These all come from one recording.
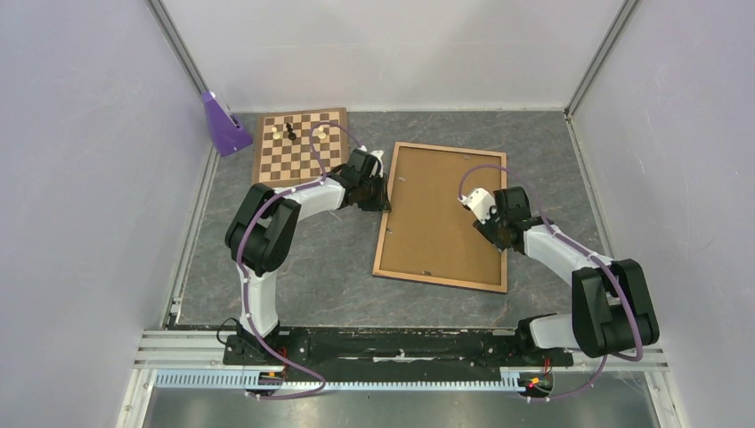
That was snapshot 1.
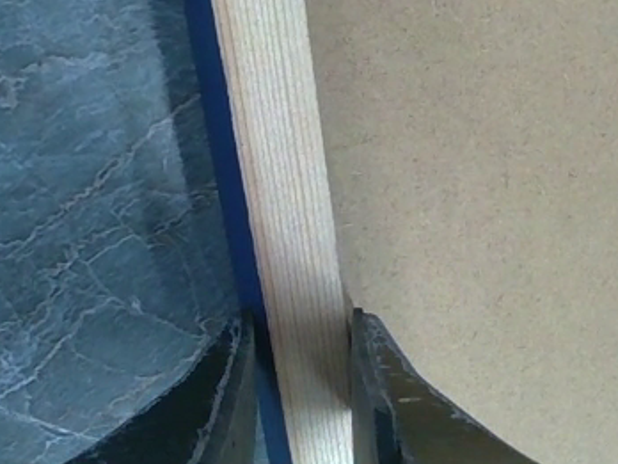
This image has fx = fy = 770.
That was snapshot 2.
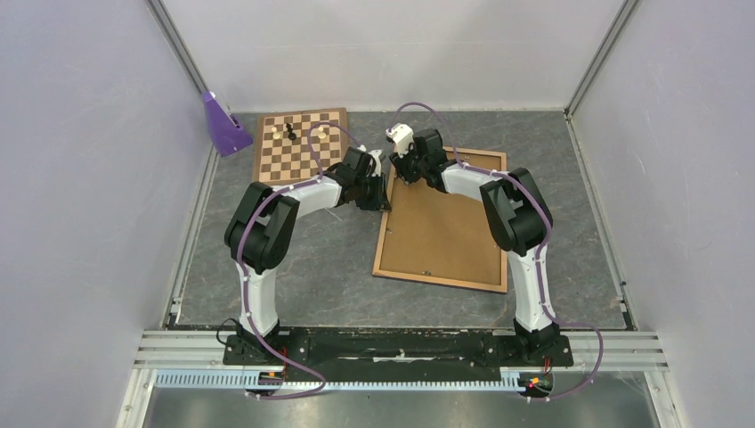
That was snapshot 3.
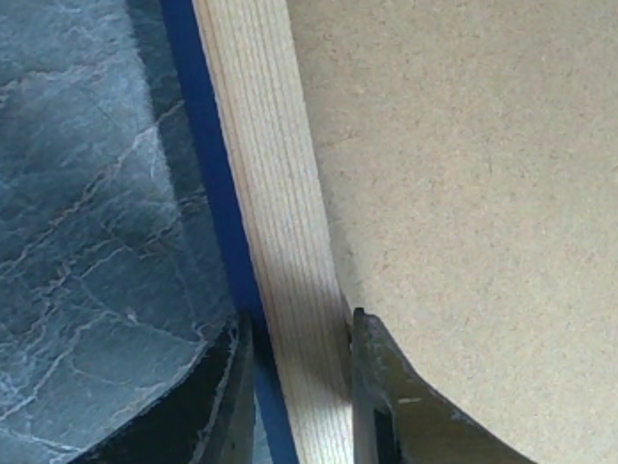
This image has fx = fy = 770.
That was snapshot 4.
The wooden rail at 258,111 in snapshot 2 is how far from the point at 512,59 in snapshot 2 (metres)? The distance of the point at 512,59 in snapshot 2 from the wooden rail at 258,111 in snapshot 2 is about 0.062 m.
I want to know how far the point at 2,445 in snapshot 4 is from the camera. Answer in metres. Measured from the camera, the point at 2,445 in snapshot 4 is 0.139 m away.
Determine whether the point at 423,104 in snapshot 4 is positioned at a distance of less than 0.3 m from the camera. Yes
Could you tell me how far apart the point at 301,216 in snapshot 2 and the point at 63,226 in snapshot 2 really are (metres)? distance from the point at 301,216 in snapshot 2 to the point at 63,226 in snapshot 2 is roughly 0.042 m
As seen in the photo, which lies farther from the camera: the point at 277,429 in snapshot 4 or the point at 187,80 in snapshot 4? Of the two, the point at 277,429 in snapshot 4 and the point at 187,80 in snapshot 4, the farther is the point at 187,80 in snapshot 4.
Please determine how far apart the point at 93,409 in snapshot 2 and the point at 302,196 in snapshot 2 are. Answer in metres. As the crow flies, the point at 93,409 in snapshot 2 to the point at 302,196 in snapshot 2 is 0.059 m.
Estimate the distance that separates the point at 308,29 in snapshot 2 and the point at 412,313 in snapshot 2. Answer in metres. The real-world distance between the point at 308,29 in snapshot 2 and the point at 412,313 in snapshot 2 is approximately 0.068 m.
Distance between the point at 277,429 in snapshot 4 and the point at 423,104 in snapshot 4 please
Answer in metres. The point at 277,429 in snapshot 4 and the point at 423,104 in snapshot 4 sit about 0.083 m from each other.
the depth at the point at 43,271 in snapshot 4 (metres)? Along the camera's viewing axis, the point at 43,271 in snapshot 4 is 0.134 m out.
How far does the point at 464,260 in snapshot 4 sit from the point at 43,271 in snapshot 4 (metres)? Measured point to point, the point at 43,271 in snapshot 4 and the point at 464,260 in snapshot 4 are 0.087 m apart.
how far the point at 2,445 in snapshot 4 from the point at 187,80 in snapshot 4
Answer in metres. distance from the point at 2,445 in snapshot 4 to the point at 187,80 in snapshot 4 is roughly 0.074 m
